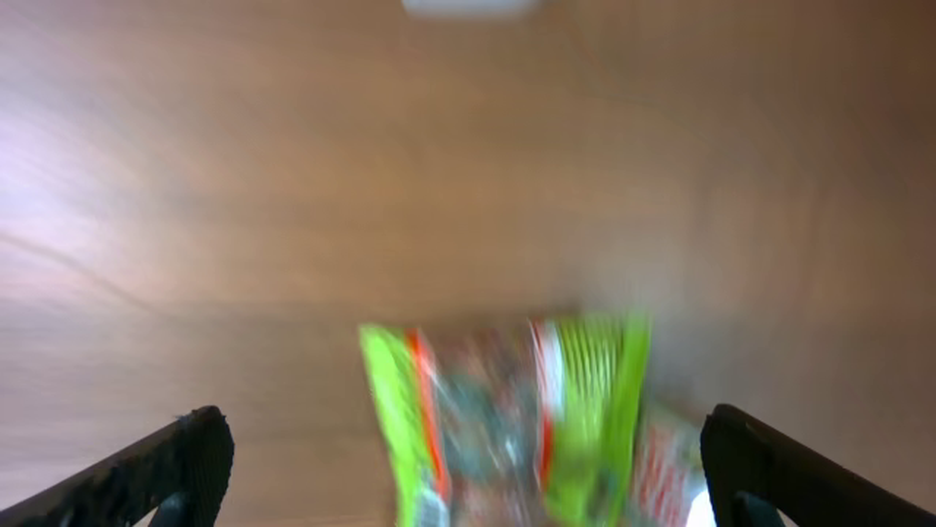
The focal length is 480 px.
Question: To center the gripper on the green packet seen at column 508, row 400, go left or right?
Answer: right

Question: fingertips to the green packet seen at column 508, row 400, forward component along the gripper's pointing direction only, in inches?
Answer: 6.6 inches

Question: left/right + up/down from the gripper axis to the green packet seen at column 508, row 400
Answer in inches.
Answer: 1.0 inches to the right, then 5.7 inches down

